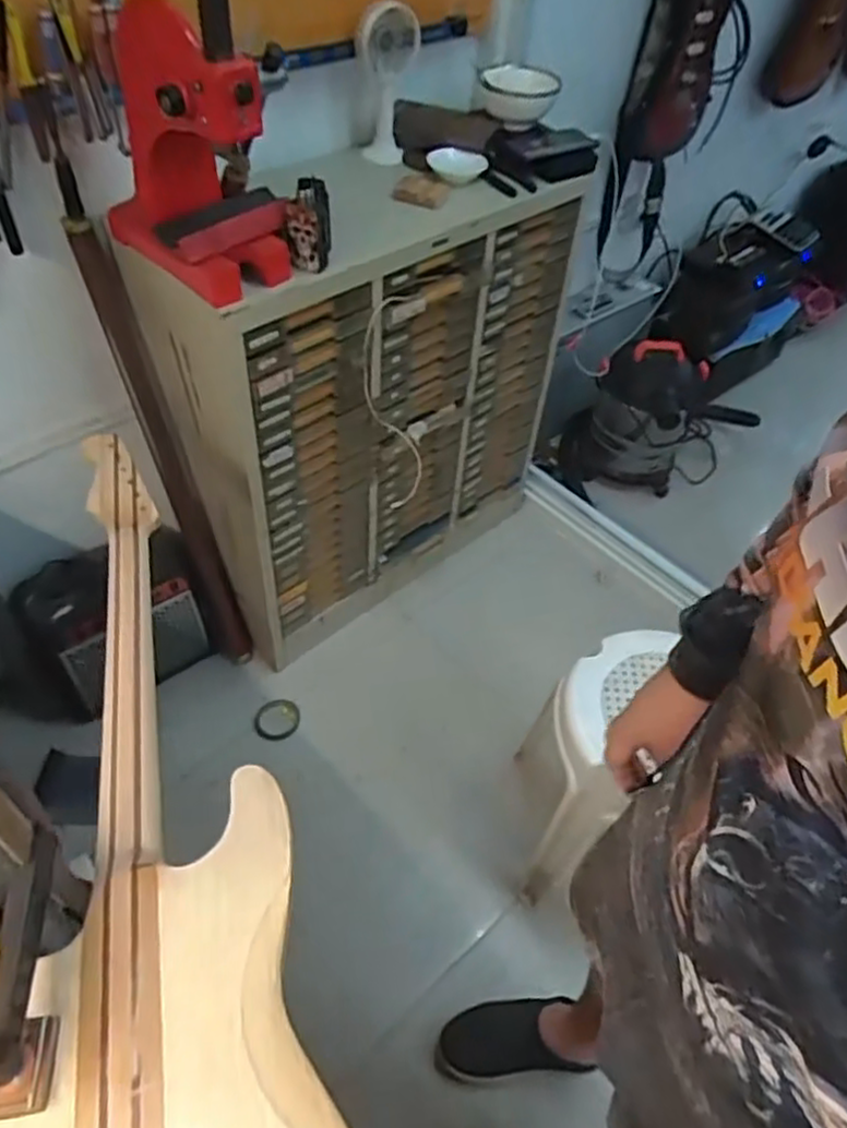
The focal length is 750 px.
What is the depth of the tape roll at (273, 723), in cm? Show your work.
Endpoints: (252, 720), (300, 720)
Actual span ≈ 10.2 cm
Span in the image = 300 − 252 = 48 px
Depth = focal length × actual span ÷ span in the image = 750 × 10.2 ÷ 48 = 159.4 cm
